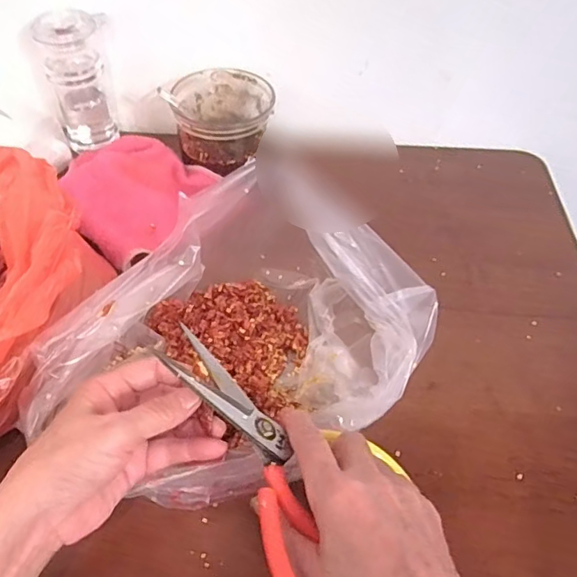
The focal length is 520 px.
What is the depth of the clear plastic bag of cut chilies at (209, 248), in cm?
36.1
